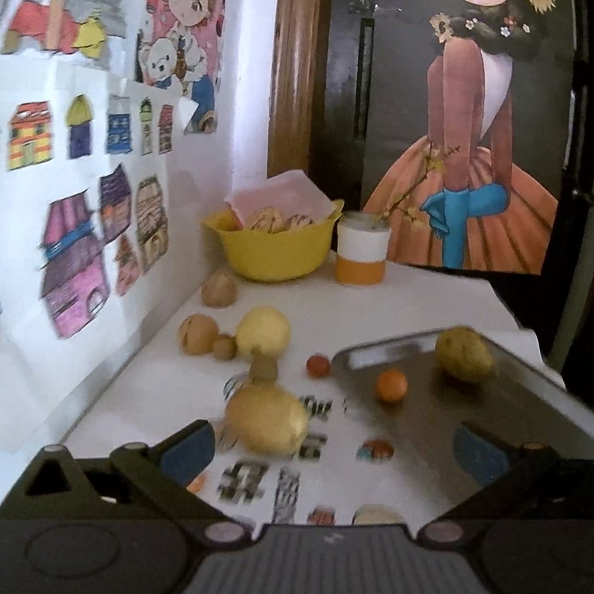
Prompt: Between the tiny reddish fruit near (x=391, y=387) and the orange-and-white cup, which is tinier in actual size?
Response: the tiny reddish fruit

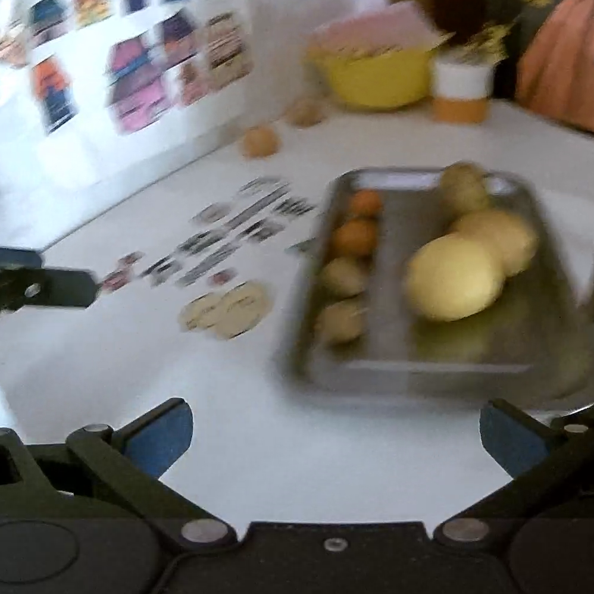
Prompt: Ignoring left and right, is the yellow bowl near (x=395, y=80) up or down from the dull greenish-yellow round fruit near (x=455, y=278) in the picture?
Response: up

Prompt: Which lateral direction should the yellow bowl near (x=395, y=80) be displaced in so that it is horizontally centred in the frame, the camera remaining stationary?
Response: left

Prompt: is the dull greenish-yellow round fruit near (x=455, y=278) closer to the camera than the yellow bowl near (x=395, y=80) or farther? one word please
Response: closer

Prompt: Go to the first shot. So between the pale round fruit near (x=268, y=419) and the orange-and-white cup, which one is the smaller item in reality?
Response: the pale round fruit

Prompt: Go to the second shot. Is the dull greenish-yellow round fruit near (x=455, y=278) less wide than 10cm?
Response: yes

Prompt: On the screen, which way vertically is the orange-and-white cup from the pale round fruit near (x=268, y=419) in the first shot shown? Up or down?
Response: up

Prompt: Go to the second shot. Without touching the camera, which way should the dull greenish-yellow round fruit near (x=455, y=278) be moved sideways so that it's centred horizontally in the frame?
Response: left

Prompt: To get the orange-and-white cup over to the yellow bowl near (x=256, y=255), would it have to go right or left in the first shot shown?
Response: left

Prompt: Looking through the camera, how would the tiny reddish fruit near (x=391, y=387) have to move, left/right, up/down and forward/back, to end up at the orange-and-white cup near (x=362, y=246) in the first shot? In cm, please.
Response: left by 0.8cm; up by 17.5cm; forward by 21.0cm

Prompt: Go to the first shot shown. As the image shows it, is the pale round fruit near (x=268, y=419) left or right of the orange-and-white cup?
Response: left

